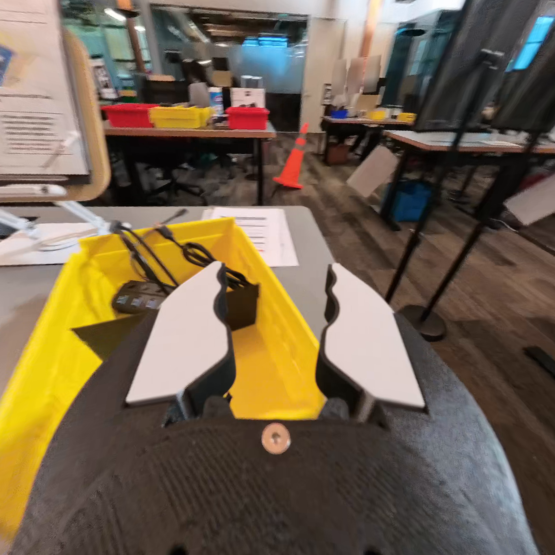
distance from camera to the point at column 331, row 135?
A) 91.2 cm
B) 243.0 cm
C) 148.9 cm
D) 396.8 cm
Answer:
D) 396.8 cm
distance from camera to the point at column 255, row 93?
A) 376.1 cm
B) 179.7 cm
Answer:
B) 179.7 cm
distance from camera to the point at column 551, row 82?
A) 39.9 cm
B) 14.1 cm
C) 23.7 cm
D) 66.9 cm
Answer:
D) 66.9 cm
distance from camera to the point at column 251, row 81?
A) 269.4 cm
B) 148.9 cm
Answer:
A) 269.4 cm
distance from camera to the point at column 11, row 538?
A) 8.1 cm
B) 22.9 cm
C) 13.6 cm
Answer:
C) 13.6 cm
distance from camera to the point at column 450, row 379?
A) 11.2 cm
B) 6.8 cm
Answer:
B) 6.8 cm
